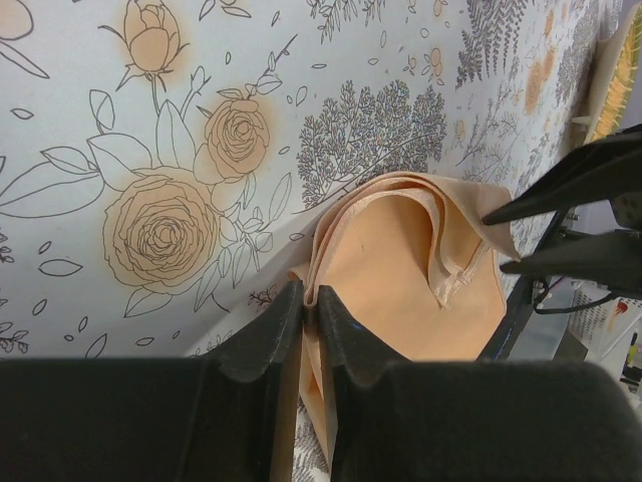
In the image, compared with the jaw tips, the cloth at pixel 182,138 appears higher.
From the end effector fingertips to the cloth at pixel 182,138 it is 0.07 metres.
